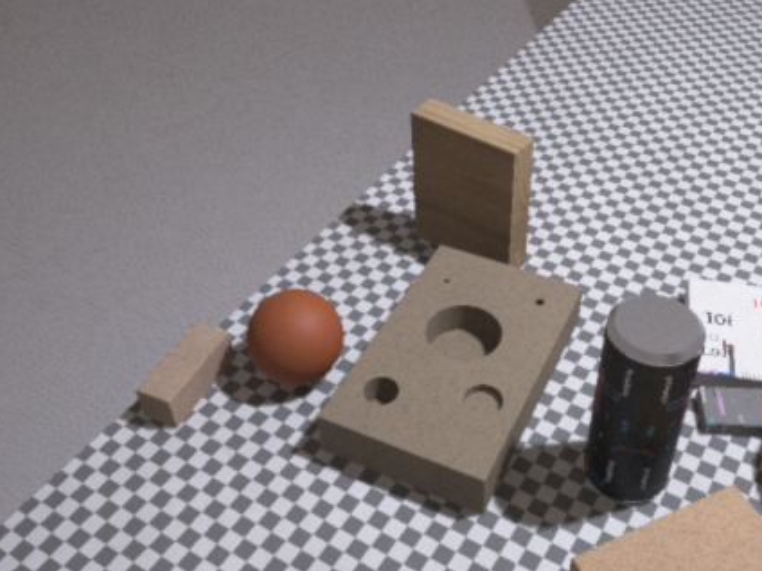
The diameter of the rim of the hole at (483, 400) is 26 mm.
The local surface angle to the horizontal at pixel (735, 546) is 0 deg.
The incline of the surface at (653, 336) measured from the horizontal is 0 deg.
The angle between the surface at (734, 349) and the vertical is 90 deg.
